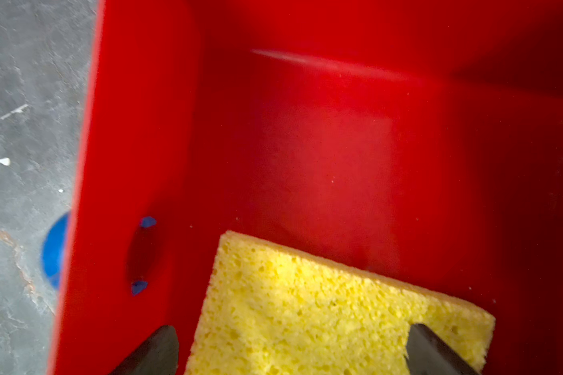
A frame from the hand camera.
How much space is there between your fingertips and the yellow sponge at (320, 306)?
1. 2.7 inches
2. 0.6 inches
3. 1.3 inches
3. 1.3 inches

